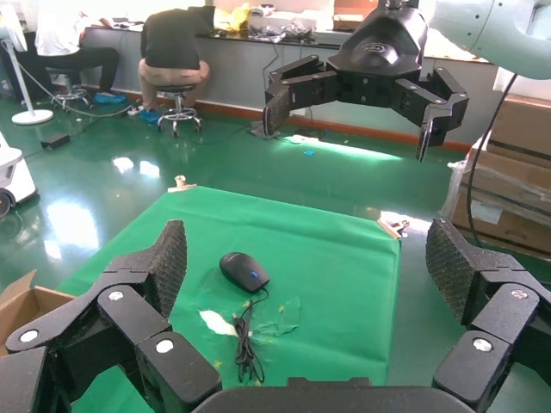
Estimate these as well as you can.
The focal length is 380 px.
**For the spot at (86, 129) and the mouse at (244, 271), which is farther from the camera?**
The spot at (86, 129) is further away.

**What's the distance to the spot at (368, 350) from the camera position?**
Somewhere near 0.576 m.

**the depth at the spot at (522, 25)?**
Roughly 0.490 m from the viewpoint.

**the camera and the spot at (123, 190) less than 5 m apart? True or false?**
true

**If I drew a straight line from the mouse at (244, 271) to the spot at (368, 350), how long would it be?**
Best guess: 0.249 m.

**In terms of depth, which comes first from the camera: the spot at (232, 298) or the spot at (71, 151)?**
The spot at (232, 298), by the look of it.

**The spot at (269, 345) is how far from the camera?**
Somewhere near 0.578 m.

